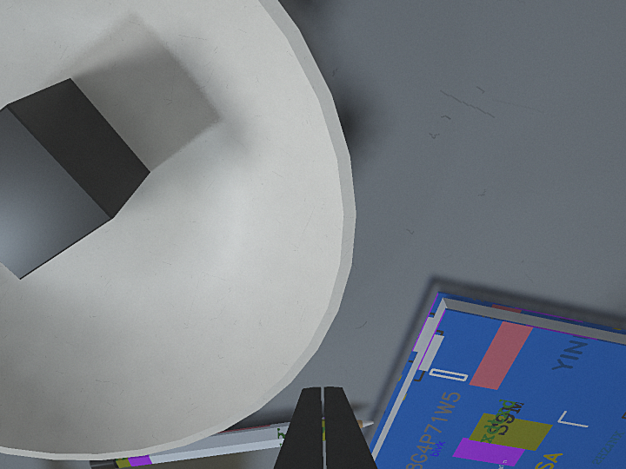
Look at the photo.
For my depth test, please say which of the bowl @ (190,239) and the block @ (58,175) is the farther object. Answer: The bowl
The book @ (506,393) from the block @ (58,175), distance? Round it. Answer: Approx. 16 cm
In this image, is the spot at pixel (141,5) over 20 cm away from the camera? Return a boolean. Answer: False
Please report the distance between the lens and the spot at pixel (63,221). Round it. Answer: Approx. 12 cm
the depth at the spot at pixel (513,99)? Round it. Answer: Approx. 14 cm
